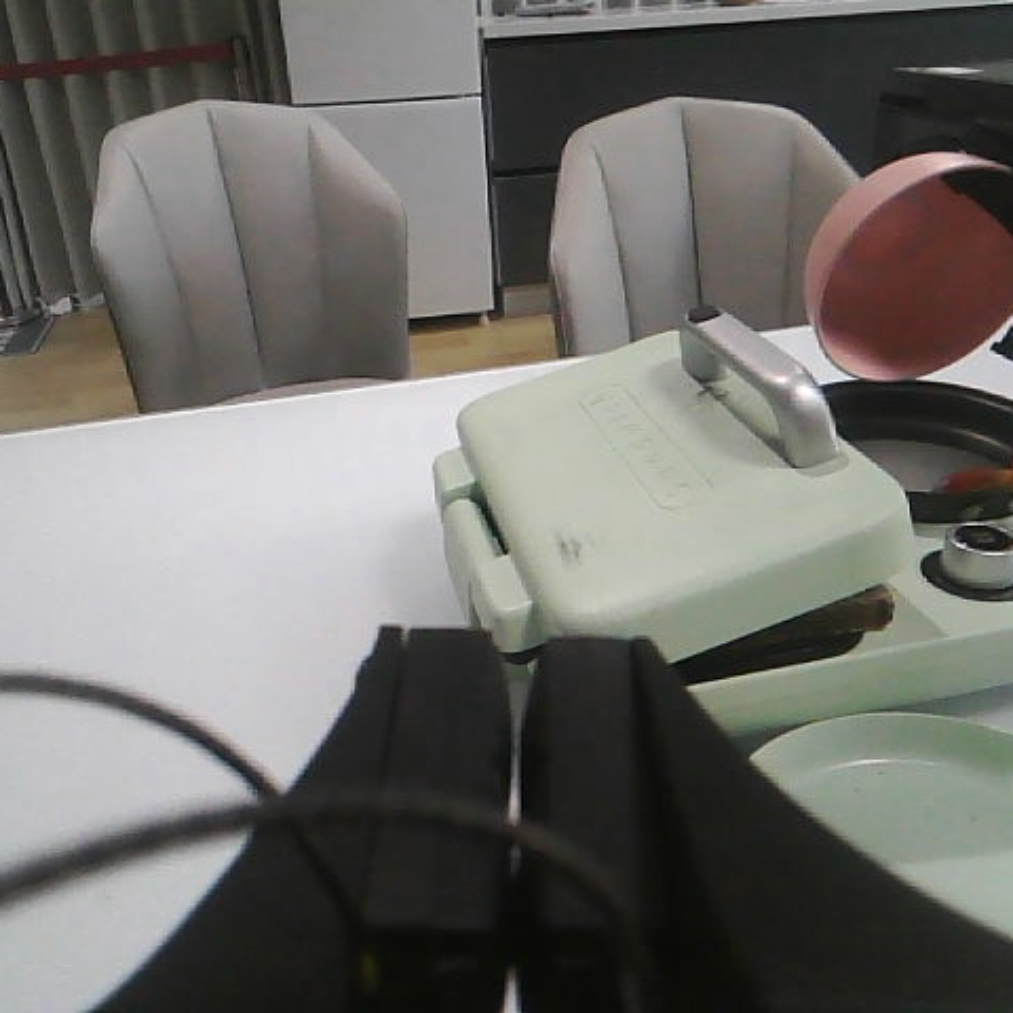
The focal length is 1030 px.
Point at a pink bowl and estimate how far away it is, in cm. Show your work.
Pixel: (914, 275)
Edge pixels: (913, 157), (925, 372)
Size in the image = √((925 − 913)² + (372 − 157)²) = 215 px
True size ≈ 12.5 cm
Depth = focal length × true size ÷ size in the image = 1030 × 12.5 ÷ 215 = 59.9 cm
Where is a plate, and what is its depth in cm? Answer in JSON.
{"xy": [984, 817], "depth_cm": 43.2}
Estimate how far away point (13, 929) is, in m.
0.415
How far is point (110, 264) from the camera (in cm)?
150.5
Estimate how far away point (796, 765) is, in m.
0.452
